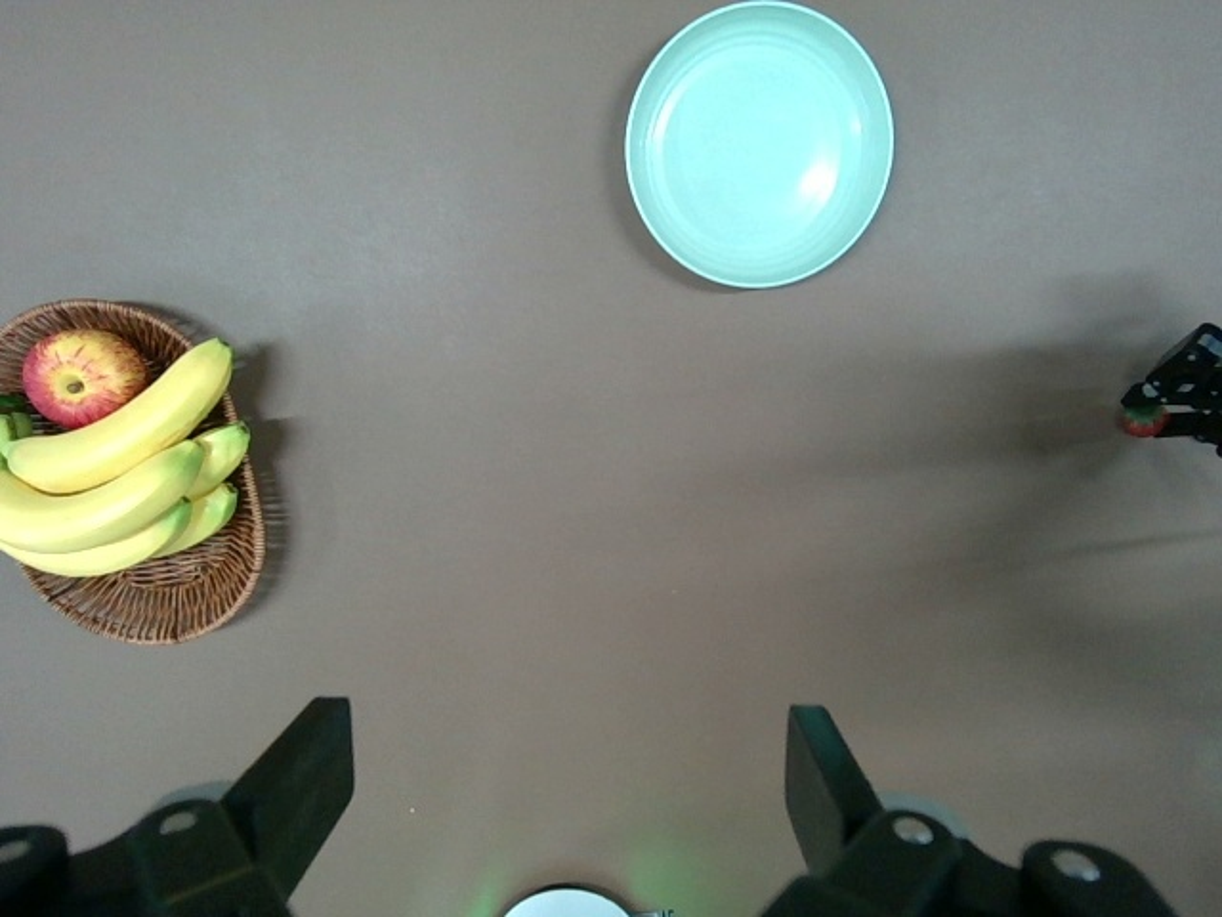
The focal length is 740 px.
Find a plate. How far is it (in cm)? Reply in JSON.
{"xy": [760, 128], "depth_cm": 55.8}
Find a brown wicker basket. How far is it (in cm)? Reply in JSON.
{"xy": [167, 600], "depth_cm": 61.7}
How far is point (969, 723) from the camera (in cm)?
68.5
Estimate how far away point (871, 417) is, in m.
0.614
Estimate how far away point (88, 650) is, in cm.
64.2
